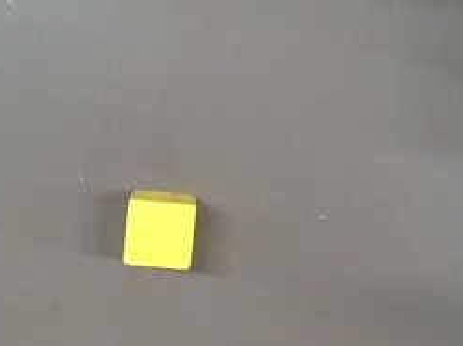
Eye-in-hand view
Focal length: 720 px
The true width of the block is fifty-three millimetres.
The distance from the camera to the block comes out to five hundred twenty-three millimetres.
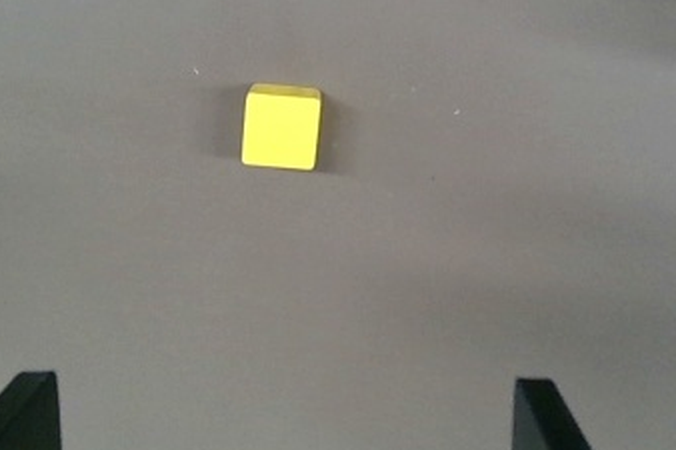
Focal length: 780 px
The distance from the camera to the block comes out to five hundred twenty-two millimetres.
